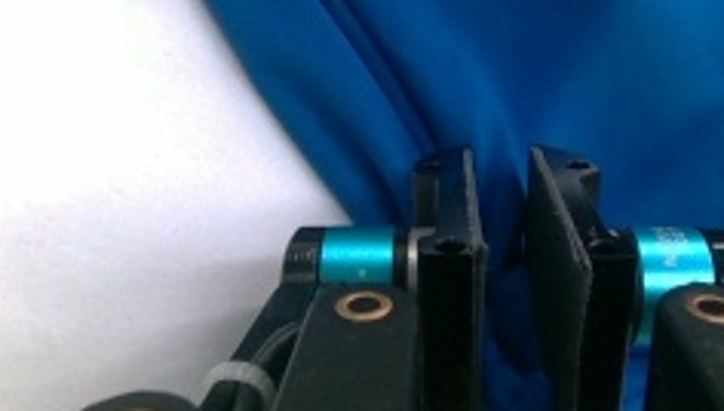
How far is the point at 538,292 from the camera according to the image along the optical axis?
0.102 m

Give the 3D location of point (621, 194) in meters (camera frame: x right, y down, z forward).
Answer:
(0.066, -0.003, 0.164)

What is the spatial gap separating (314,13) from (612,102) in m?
0.084

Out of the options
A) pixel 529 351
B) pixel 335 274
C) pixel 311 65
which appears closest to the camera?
pixel 335 274

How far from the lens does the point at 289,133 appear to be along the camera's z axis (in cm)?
13.6

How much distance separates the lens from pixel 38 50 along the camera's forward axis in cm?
13.4

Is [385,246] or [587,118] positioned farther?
[587,118]

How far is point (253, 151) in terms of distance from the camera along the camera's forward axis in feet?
0.429

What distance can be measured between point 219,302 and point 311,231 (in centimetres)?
4.1

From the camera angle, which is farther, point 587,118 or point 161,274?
point 587,118

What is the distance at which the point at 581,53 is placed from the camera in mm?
175

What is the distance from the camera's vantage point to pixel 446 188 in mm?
99

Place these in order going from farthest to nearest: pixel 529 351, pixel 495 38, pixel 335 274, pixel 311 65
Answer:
pixel 495 38
pixel 311 65
pixel 529 351
pixel 335 274

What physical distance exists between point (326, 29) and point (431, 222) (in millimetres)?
60

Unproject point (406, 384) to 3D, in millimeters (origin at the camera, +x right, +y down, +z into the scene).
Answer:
(4, 16, 61)

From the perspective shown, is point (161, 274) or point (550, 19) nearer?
point (161, 274)

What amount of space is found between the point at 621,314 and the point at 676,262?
0.010 m

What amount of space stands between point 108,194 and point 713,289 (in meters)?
0.103

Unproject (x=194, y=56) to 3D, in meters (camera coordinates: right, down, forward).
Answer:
(-0.032, -0.029, 0.136)

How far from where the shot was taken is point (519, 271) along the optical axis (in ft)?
0.400

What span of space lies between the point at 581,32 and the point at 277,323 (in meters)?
0.134

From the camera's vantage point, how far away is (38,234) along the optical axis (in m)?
0.120

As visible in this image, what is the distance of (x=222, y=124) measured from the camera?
13.2cm
